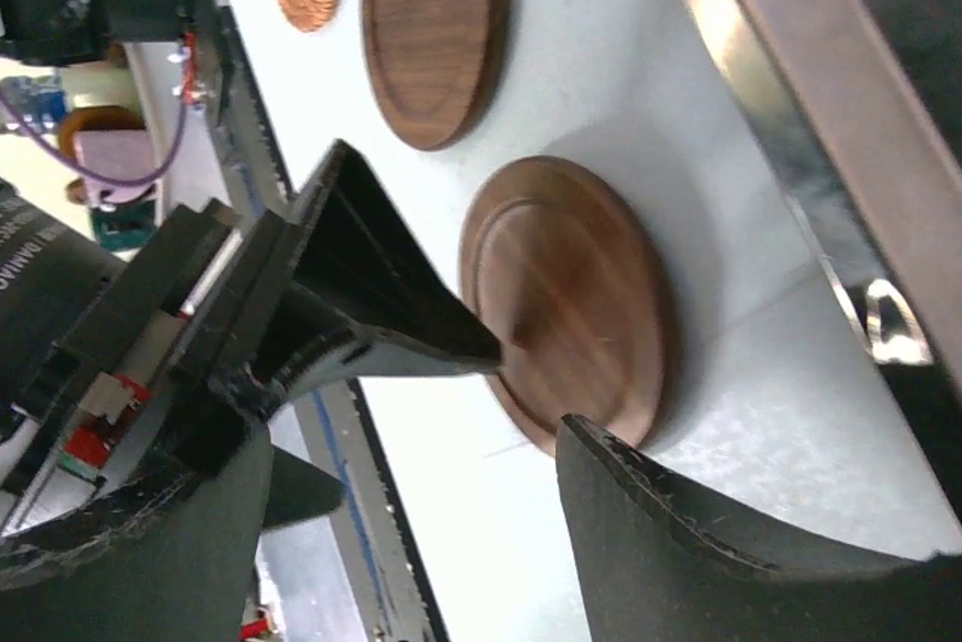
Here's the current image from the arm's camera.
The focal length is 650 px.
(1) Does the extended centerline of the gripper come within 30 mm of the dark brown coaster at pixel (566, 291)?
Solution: no
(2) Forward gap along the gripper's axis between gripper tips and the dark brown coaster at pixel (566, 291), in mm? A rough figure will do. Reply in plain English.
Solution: About 45 mm along the axis.
